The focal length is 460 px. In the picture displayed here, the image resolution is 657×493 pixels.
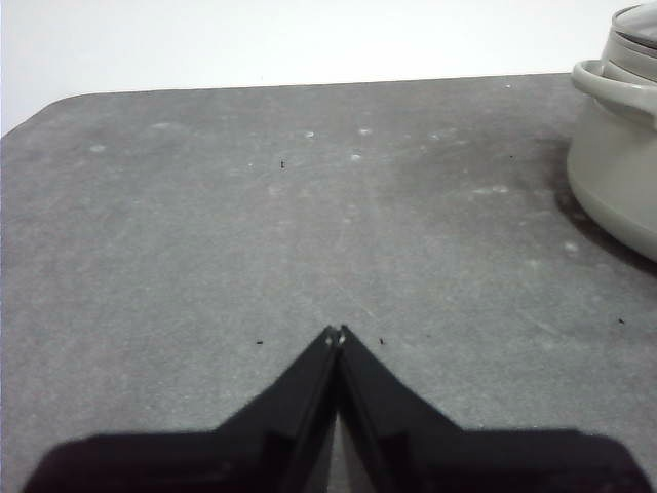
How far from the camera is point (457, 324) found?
11.32 inches

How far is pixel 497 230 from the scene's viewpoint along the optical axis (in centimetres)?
37.0

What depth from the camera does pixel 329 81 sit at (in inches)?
28.13

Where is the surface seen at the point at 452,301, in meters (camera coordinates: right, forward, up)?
(0.076, 0.304, -0.036)

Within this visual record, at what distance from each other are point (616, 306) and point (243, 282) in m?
0.243

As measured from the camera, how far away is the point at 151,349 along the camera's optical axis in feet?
0.910

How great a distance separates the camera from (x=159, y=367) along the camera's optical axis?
26.6cm

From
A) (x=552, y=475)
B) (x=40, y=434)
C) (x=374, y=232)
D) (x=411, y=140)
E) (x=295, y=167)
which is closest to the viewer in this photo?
(x=552, y=475)

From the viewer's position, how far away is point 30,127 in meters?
0.596

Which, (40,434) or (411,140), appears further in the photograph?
(411,140)

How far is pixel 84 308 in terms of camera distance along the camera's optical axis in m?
0.308

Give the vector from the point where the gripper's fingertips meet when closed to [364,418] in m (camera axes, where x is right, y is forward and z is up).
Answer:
(0.005, -0.050, -0.003)

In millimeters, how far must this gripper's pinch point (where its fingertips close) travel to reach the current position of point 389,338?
153

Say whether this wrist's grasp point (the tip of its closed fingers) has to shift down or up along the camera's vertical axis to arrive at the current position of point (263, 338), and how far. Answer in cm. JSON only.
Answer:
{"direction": "down", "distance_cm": 2.8}

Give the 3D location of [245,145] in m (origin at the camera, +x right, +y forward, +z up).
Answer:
(-0.102, 0.527, 0.115)

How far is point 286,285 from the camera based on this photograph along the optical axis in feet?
1.059

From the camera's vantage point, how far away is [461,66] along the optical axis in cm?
71.7

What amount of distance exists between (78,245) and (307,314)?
0.662 feet

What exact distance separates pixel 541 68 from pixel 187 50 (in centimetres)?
53.5

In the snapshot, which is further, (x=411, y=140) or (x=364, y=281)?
(x=411, y=140)

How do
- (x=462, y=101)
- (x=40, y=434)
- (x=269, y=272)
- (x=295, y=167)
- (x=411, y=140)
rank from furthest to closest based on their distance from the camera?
(x=462, y=101), (x=411, y=140), (x=295, y=167), (x=269, y=272), (x=40, y=434)

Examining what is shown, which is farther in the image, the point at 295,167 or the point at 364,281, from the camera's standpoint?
the point at 295,167

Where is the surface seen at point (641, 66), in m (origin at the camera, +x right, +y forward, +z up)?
(0.186, 0.285, 0.111)

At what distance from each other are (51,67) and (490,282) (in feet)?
2.239

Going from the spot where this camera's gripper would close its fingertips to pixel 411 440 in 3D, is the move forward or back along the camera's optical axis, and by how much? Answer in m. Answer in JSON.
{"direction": "back", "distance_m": 0.077}

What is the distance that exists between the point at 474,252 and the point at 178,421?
23.0 cm

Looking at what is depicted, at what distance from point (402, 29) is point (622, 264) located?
490 mm
